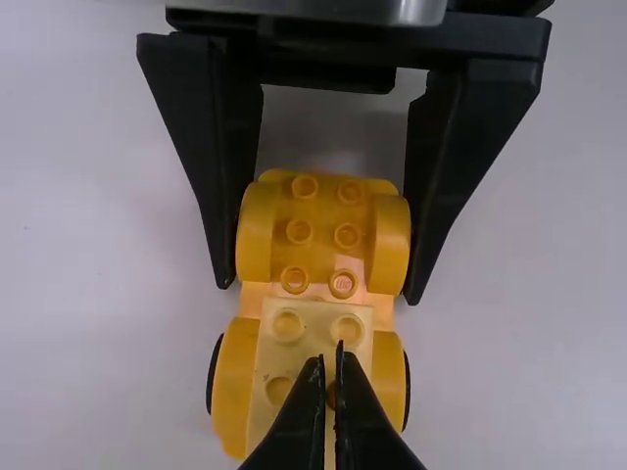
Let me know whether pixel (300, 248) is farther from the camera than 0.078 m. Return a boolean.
True
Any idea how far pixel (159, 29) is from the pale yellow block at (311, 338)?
0.157 m
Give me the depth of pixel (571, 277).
0.152 m
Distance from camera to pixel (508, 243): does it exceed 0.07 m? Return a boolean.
True
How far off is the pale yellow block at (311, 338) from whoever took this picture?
0.103 m
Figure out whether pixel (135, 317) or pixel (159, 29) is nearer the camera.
Pixel (135, 317)
